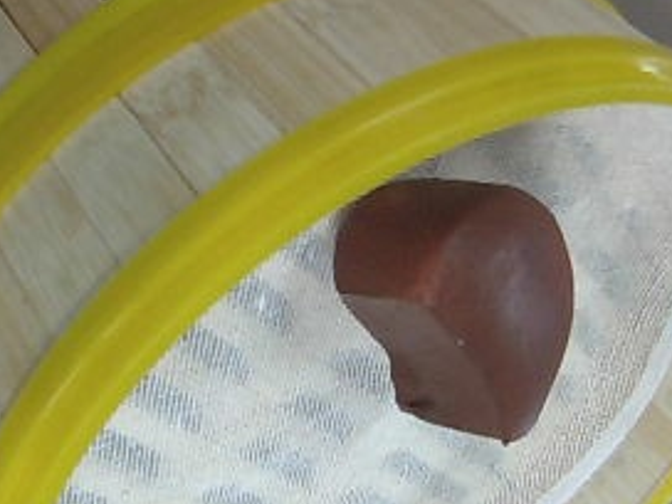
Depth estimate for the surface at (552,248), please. Depth: 25.9 cm.
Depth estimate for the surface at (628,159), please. Depth: 26.0 cm.
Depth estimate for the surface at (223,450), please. Depth: 27.7 cm.
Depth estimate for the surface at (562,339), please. Depth: 27.3 cm.
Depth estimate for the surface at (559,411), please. Depth: 34.0 cm.
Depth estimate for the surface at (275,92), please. Depth: 20.1 cm.
